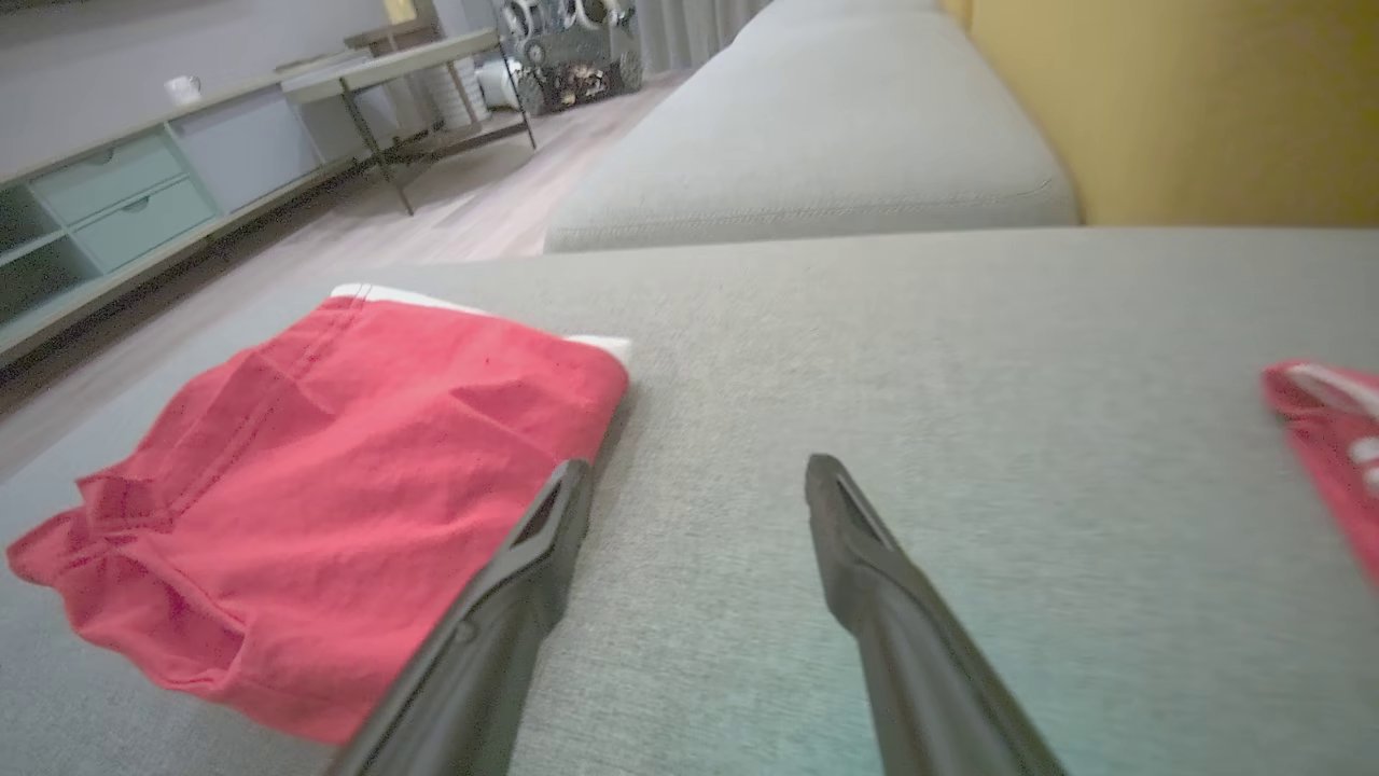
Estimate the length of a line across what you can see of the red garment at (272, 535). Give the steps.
Actual span ~ 15.5 cm
Endpoints: (148, 677), (467, 312)
Span in the image = sqrt((467 - 148)**2 + (677 - 312)**2) = 485 px
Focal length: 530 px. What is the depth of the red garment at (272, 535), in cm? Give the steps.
Depth = focal length * actual span / span in the image = 530 * 15.5 / 485 = 16.9 cm
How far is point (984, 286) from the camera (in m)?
0.268
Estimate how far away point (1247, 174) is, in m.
0.353
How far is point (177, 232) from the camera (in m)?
1.703
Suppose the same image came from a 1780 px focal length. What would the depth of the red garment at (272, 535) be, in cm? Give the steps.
Depth = focal length * actual span / span in the image = 1780 * 15.5 / 485 = 56.9 cm
